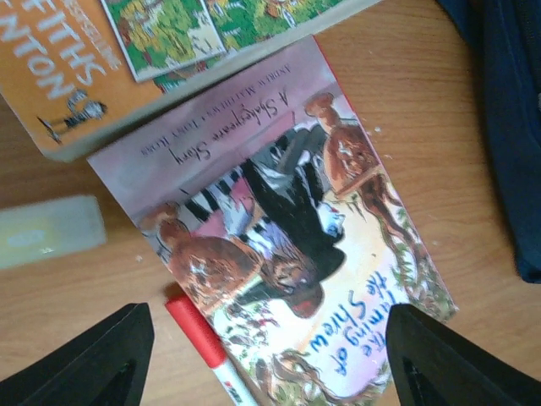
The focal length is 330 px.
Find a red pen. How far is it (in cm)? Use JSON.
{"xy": [188, 317], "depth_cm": 15.6}
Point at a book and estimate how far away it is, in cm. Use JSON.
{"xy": [258, 189], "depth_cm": 16.4}
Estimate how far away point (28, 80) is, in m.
0.117
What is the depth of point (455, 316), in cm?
22.6
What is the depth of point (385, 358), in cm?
20.0
